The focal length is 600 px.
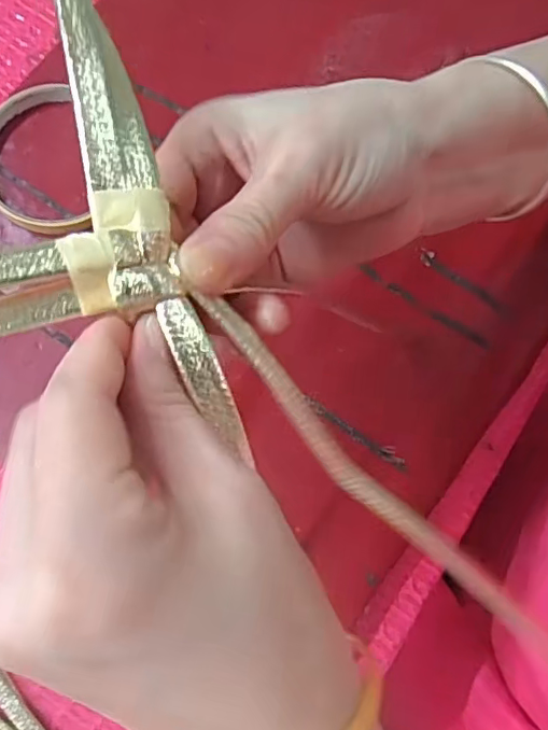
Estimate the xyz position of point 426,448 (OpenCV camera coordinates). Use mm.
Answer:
(73, 42, 308)

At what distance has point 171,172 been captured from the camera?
17.5 centimetres

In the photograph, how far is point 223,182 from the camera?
0.181m

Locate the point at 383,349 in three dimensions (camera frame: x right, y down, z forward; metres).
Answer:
(0.052, -0.007, 0.307)

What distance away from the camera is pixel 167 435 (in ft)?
0.434

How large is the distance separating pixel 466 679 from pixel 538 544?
3.96 inches

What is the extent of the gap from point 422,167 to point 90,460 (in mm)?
133

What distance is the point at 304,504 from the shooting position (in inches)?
11.69

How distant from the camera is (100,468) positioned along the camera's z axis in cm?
10.7

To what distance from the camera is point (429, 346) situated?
1.028 ft

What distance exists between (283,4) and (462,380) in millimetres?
232

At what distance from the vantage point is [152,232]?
143 mm

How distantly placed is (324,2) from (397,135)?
8.86 inches

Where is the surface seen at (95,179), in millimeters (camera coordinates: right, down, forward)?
(-43, -44, 140)

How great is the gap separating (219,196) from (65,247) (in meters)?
0.064

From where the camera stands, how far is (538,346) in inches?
13.17

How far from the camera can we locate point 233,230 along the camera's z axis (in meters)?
0.155

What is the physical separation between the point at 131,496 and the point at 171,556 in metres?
0.013
